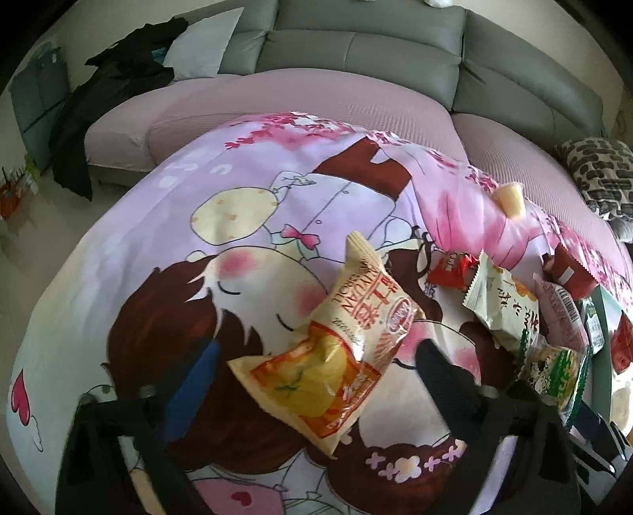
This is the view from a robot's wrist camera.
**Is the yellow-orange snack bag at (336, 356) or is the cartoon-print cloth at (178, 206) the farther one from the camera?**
cartoon-print cloth

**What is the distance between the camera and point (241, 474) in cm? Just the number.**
8.6

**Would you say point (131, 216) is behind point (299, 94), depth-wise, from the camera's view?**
No.

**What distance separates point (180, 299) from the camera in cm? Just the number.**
13.4

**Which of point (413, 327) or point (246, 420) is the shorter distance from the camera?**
point (246, 420)

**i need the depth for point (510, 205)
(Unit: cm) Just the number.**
21.2

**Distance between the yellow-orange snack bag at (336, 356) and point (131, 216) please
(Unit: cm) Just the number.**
21.0

